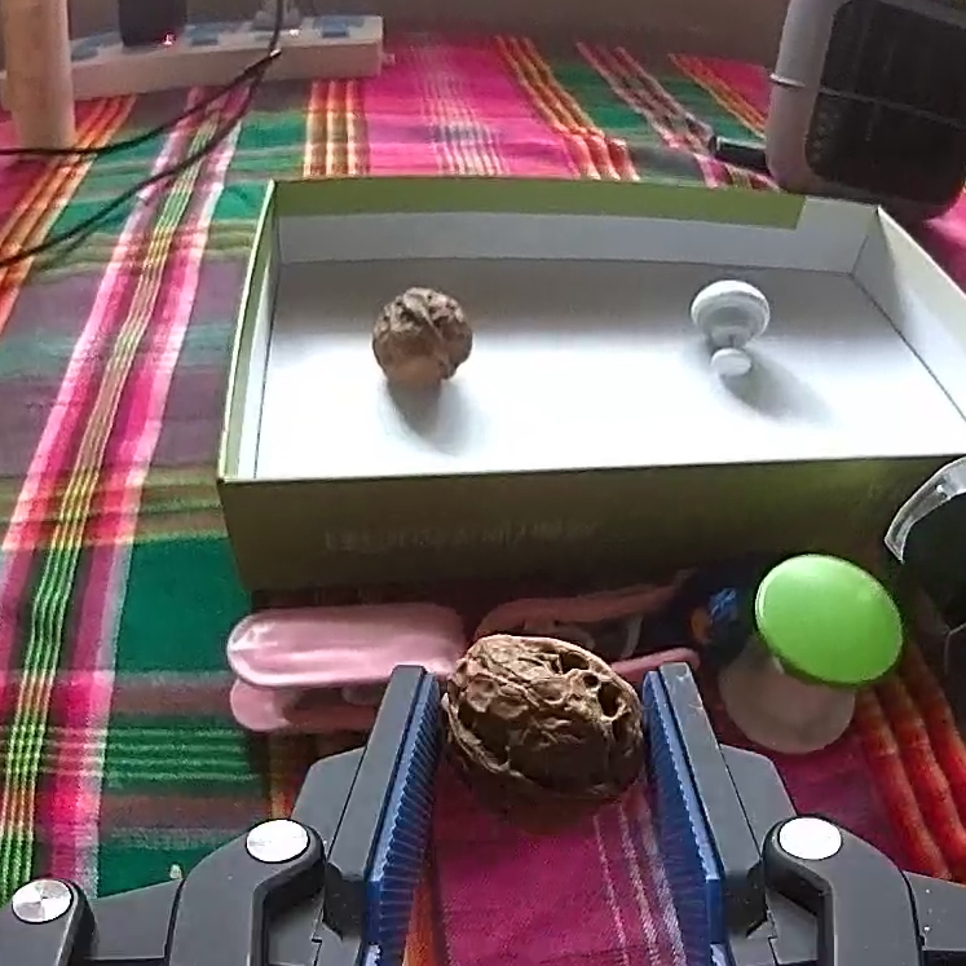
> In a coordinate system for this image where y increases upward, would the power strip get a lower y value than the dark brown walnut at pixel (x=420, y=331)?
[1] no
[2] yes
[1] no
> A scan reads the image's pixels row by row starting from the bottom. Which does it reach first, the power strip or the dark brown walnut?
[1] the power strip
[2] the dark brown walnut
[2] the dark brown walnut
